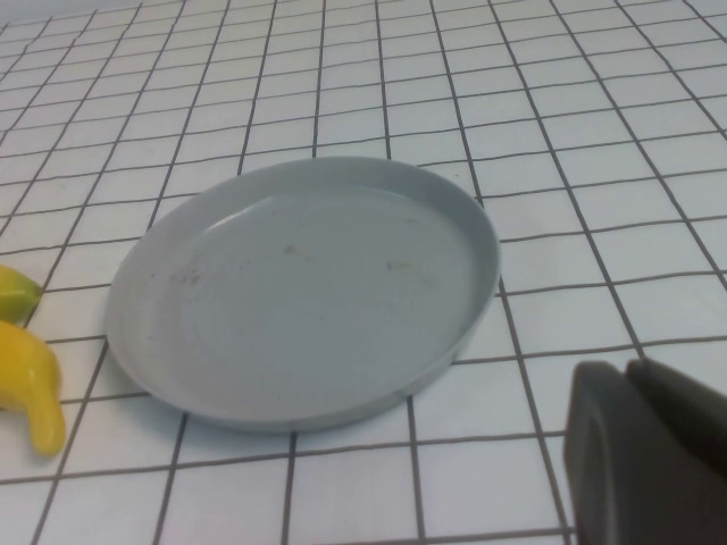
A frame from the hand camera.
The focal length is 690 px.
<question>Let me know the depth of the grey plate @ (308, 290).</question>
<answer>Close to 36.6 centimeters.</answer>
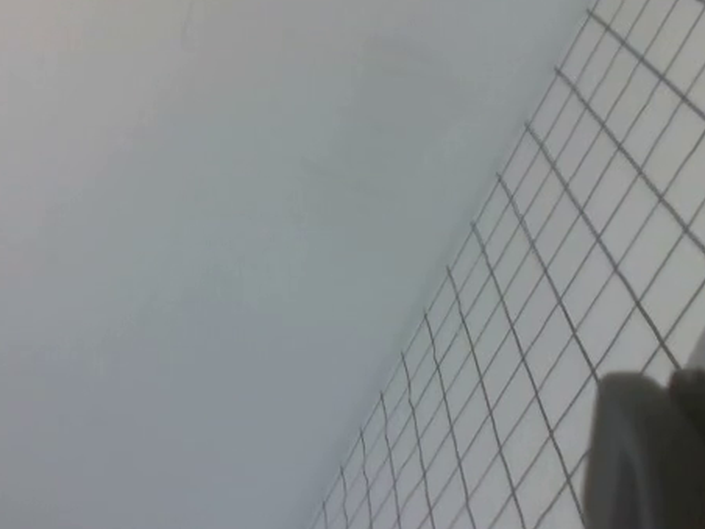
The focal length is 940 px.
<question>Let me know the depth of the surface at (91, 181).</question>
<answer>Close to 83.8 centimeters.</answer>
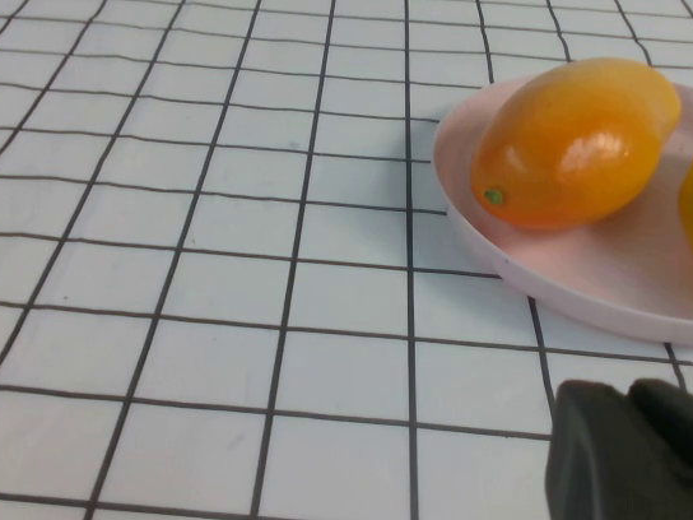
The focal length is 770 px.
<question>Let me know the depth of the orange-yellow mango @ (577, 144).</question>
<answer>Close to 29.8 centimeters.</answer>
